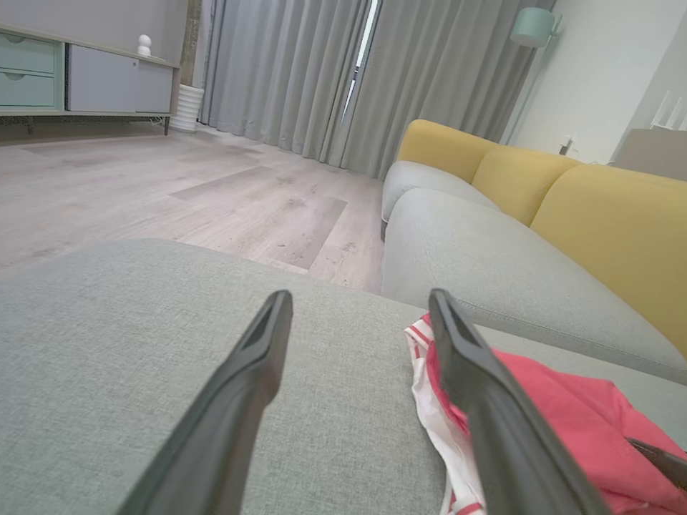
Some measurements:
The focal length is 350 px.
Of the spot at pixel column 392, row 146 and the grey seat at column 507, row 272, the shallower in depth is the grey seat at column 507, row 272.
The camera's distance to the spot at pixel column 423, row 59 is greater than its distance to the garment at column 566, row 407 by 3.02m.
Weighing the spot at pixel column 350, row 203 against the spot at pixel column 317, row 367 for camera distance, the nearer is the spot at pixel column 317, row 367.
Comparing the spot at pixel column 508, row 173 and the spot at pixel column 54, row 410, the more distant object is the spot at pixel column 508, row 173.
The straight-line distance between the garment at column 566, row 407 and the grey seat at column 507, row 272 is 0.50m.
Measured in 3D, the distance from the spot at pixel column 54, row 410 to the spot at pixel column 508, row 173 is 2.22m.
